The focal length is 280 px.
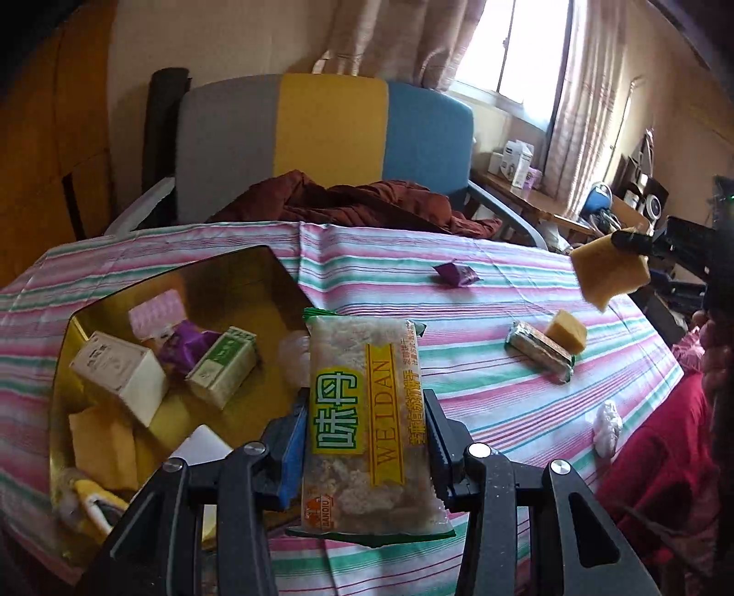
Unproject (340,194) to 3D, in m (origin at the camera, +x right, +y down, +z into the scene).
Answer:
(-0.057, -0.288, 0.596)

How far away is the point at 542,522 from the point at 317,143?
1031 mm

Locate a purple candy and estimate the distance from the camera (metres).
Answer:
(456, 273), 0.397 metres

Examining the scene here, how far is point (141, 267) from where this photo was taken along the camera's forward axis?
34.5 cm

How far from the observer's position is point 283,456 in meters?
0.075

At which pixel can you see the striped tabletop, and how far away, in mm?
(504, 394), 272 mm

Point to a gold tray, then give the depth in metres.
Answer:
[239,271], 0.314 metres

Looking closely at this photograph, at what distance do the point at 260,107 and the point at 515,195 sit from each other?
1.046 metres

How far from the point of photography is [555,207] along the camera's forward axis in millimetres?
1053

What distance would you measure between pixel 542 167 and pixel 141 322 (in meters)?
1.893

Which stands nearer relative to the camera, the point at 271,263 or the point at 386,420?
the point at 386,420

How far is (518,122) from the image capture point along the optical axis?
1102mm

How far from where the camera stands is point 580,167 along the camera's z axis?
1.060 m

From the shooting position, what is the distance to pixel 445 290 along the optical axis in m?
0.400

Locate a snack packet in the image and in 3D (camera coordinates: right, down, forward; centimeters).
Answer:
(367, 426), at (0.1, 3.9, 9.9)

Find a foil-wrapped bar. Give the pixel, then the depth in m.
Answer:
[542,358], 0.311 m

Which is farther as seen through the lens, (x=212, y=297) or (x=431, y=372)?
(x=212, y=297)

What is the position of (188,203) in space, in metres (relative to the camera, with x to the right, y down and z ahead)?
(-0.646, -0.430, 0.816)

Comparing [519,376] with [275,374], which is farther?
[519,376]

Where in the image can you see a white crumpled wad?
(606, 427)

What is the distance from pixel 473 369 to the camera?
0.293 m

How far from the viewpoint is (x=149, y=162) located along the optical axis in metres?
0.716

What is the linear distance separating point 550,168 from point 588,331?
1.382m
